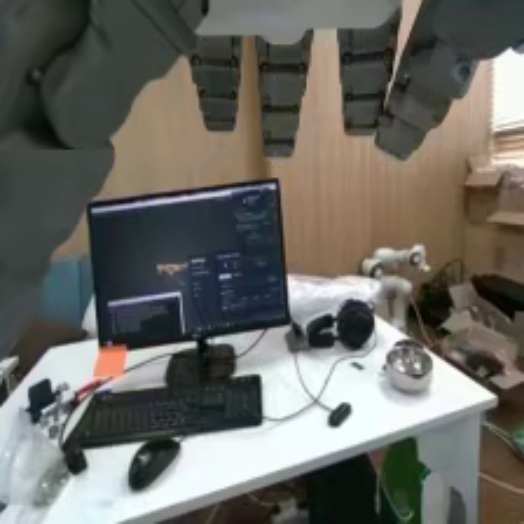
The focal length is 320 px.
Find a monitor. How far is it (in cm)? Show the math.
Location: (192, 265)
Edges: (94, 277), (284, 254)
Size in the image = √((284 - 94)² + (277 - 254)²) = 191 px
True size ≈ 53.5 cm
Distance from the camera = focal length × true size / size in the image = 320 × 53.5 / 191 = 89.6 cm
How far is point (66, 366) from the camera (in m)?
1.034
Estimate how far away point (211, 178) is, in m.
2.535
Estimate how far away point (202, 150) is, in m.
2.486
